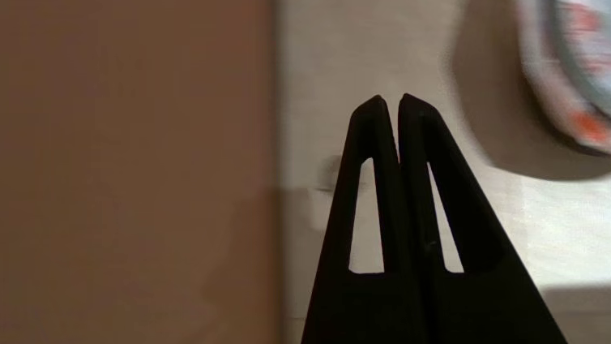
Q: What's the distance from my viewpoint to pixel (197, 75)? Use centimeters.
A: It's about 54.6cm away.
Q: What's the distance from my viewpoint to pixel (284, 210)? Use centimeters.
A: It's about 73.1cm away.
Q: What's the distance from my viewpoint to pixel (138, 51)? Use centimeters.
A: It's about 43.8cm away.
